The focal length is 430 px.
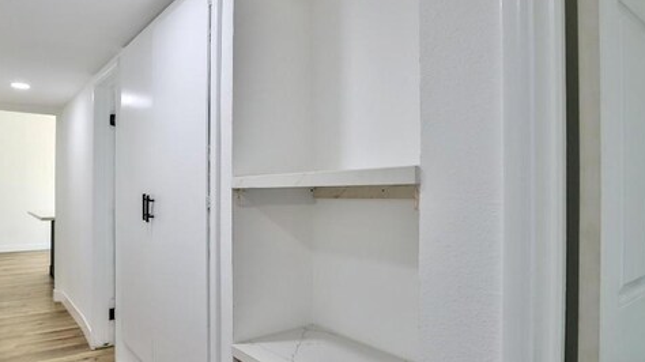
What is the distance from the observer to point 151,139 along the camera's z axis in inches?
89.9

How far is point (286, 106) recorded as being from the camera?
1762 millimetres

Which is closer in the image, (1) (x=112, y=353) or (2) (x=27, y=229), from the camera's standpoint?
(1) (x=112, y=353)

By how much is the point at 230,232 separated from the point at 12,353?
2889 millimetres

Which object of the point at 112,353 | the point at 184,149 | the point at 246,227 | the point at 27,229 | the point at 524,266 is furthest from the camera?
the point at 27,229

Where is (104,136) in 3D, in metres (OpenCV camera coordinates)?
(-1.74, -0.35, 3.42)

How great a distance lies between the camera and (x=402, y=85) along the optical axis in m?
1.46

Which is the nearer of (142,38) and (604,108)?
(604,108)

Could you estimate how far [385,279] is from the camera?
1494 mm

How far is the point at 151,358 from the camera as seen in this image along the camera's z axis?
2.25 metres

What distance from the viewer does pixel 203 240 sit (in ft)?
5.74

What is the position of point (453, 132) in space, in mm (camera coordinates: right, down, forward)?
(234, -86, 779)

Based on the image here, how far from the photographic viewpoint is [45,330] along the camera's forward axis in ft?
12.5

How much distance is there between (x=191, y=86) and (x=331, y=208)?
81 cm

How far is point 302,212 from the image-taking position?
70.5 inches

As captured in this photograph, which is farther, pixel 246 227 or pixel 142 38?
pixel 142 38

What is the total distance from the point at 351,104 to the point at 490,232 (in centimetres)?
102

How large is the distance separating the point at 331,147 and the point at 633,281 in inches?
43.3

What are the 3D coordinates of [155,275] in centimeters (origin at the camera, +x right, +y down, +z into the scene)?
(-86, 49, 221)

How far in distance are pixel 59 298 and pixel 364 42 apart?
4.75m

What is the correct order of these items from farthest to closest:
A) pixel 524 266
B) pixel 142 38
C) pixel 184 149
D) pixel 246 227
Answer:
pixel 142 38
pixel 184 149
pixel 246 227
pixel 524 266

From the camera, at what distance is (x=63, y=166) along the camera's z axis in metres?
4.66

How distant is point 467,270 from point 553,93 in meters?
0.32
